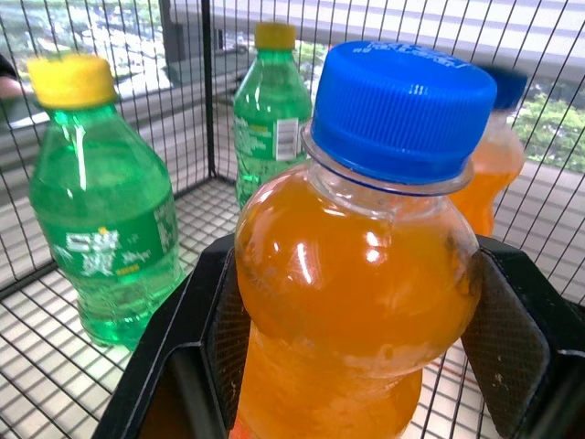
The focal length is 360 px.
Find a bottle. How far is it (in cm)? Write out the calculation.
Position in the image: (102, 201)
Edges: (39, 222), (166, 169)
Apparent size = sqrt((166 - 39)**2 + (222 - 169)**2) = 138 px
Real size ~ 6.3 cm
Distance from the camera = focal length * real size / apparent size = 360 * 6.3 / 138 = 16.4 cm
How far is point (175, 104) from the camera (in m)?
0.457
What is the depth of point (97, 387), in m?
0.199
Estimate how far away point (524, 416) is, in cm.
6.2
